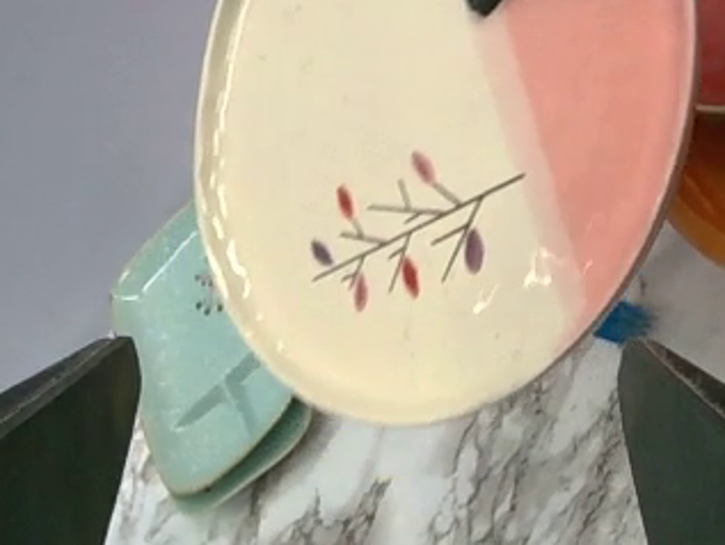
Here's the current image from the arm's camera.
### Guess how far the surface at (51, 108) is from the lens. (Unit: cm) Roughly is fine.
About 70 cm.

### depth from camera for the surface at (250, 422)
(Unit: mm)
About 614 mm.

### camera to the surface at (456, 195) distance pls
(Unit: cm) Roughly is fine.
About 27 cm.

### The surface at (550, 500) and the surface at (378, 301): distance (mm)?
About 237 mm.

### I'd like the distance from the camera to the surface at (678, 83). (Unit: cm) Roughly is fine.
About 22 cm.

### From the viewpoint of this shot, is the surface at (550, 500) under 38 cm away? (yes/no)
No.

